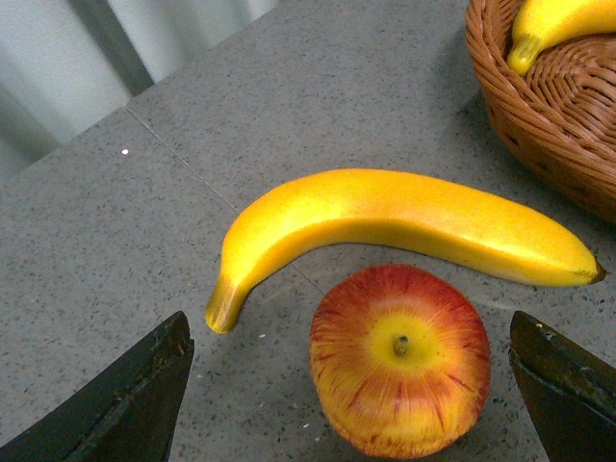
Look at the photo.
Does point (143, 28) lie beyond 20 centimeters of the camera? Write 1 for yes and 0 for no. 1
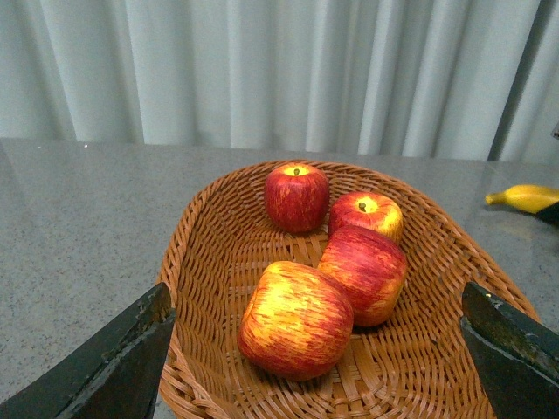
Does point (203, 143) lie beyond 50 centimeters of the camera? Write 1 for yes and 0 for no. 1
